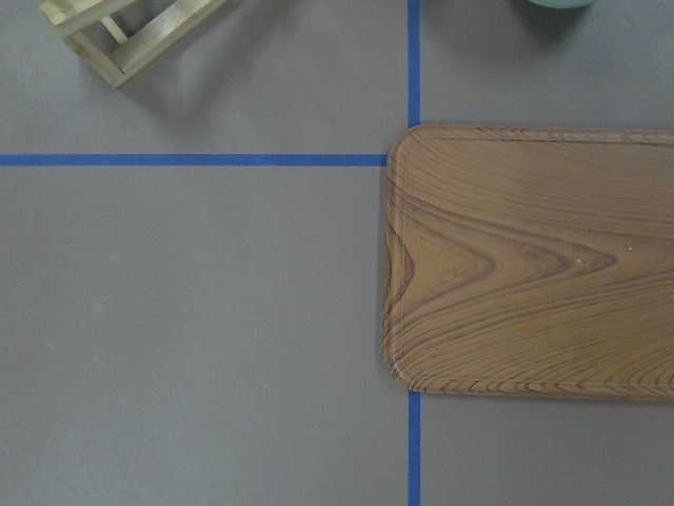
Query: Distance of the spot at [316, 392] from the lens? Measure in centimetres.
Result: I'd estimate 40.1 cm.
Query: depth from camera for the wooden board @ [527, 263]
Measure in centimetres.
Result: 39.3 cm from the camera.
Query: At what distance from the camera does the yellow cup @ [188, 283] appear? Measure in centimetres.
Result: The camera can't see the yellow cup from here.
Query: Say the depth of the spot at [640, 139]. Measure in centimetres.
Result: 39.6 cm or so.
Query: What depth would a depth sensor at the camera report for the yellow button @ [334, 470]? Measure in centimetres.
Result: I can't answer that: there isn't a yellow button in the photo.
